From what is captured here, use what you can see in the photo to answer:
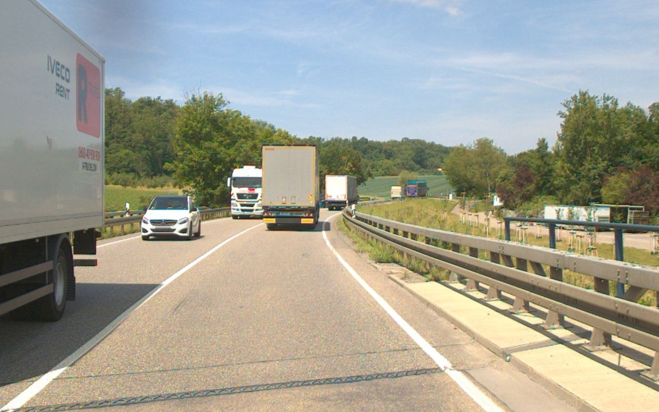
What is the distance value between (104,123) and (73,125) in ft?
7.07

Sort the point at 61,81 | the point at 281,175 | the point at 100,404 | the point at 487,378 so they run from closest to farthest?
the point at 100,404
the point at 487,378
the point at 61,81
the point at 281,175

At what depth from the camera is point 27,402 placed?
6447mm

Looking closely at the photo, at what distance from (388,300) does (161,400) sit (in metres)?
7.13

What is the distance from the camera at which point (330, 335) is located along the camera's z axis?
10.0 metres

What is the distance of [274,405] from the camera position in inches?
263

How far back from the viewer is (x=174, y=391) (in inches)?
272

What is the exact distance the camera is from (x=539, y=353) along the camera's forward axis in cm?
842

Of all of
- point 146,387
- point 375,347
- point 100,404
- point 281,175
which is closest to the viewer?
point 100,404

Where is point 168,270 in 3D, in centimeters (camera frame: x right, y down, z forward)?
(-342, 131, 1811)

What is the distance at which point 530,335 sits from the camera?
9276 millimetres

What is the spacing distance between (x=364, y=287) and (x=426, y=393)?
835 cm

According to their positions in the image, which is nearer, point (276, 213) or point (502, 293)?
point (502, 293)

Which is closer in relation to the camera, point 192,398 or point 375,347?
point 192,398

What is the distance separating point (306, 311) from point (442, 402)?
212 inches

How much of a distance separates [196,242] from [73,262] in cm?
1891

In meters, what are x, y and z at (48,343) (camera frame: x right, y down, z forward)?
(-3.04, 1.42, 9.16)

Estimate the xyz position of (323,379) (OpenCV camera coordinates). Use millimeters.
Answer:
(-53, 1457, 7623)

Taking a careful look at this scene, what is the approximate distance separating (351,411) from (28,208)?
14.3 ft

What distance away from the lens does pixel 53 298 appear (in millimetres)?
11239

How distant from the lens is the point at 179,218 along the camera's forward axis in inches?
1222

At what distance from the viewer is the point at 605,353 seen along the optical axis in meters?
8.20
